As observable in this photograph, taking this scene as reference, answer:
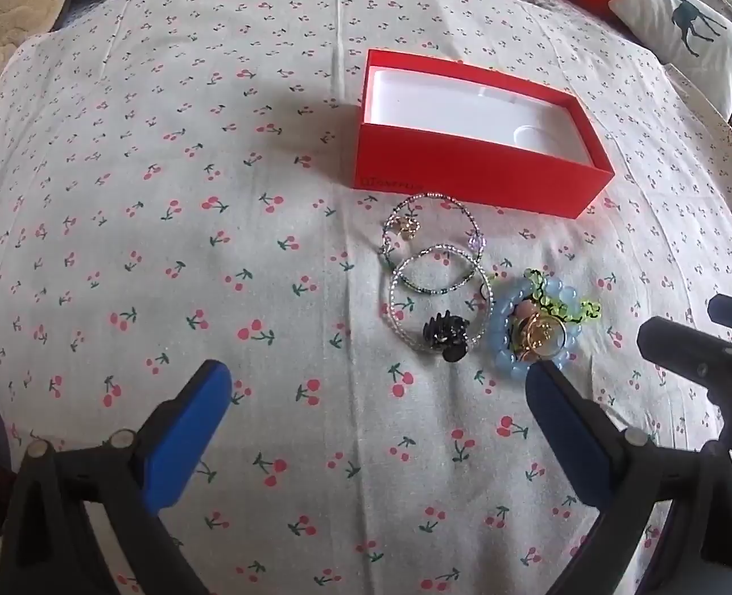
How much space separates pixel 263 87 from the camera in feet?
0.804

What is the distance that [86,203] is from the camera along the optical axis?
7.38 inches

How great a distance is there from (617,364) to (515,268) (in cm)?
9.7

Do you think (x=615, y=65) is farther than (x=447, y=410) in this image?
Yes

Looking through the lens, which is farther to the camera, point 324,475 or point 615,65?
point 615,65

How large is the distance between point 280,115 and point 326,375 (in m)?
0.194

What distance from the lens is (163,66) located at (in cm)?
25.1

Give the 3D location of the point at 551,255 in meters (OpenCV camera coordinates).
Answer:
(0.127, -0.026, 0.213)

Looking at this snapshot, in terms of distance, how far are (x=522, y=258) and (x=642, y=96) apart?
1.479 ft

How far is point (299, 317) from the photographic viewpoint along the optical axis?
0.584 feet

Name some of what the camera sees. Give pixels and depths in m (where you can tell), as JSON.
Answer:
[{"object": "black hair clip", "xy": [444, 334], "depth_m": 0.178}, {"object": "open red box", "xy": [470, 174], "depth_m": 0.203}, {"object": "blue bead bracelet", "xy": [527, 328]}]

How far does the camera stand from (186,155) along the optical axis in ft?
0.692

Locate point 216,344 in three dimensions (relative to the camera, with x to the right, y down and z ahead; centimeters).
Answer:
(-7.6, 2.5, 16.7)

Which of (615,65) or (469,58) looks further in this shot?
(615,65)

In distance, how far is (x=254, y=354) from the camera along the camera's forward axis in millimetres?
168

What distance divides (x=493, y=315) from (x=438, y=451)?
0.276 ft

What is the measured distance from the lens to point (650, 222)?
241 millimetres

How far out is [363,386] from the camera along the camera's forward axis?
0.167 m
